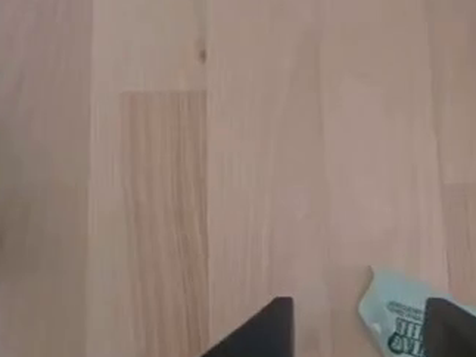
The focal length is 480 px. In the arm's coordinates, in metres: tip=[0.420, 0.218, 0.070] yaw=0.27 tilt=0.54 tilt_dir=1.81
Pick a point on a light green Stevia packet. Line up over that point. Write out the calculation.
Light green Stevia packet: pixel (391, 309)
Spot straight below the gripper: (334, 324)
Gap right in the picture ~ 0.022 m
Gap up in the picture ~ 0.006 m
Picture right, in the arm's axes = (cos(yaw), sin(yaw)) = (cos(0.27), sin(0.27)) = (0.964, 0.267)
Picture up, in the arm's axes = (-sin(yaw), cos(yaw)) = (-0.267, 0.964)
Move = gap right * picture right + gap up * picture up = 0.022 * (0.964, 0.267) + 0.006 * (-0.267, 0.964) = (0.020, 0.012) m
Goal = tip + move = (0.420, 0.218) + (0.020, 0.012) = (0.440, 0.230) m
Distance to move = sqrt(0.020**2 + 0.012**2) = 0.023 m
Lined up already (within 0.02 m)? 0.023 >= 0.02, so no
